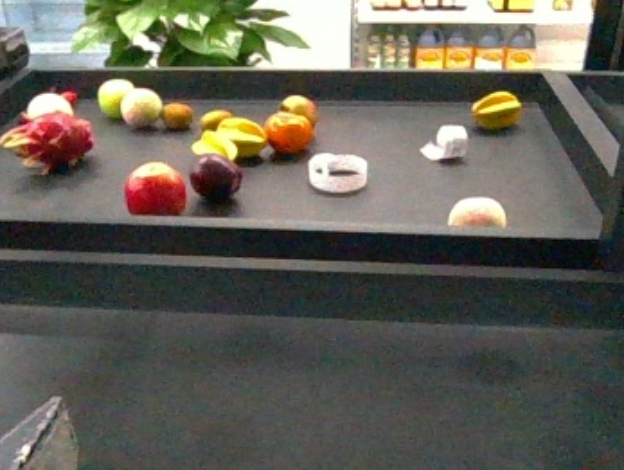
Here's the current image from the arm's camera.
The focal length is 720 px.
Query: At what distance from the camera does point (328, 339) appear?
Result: 82.6 centimetres
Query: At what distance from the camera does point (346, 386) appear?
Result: 75.9 centimetres
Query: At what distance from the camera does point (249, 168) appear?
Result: 123.3 centimetres
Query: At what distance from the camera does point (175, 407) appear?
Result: 73.5 centimetres
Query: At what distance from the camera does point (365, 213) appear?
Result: 108.7 centimetres
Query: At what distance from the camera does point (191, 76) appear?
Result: 151.8 centimetres
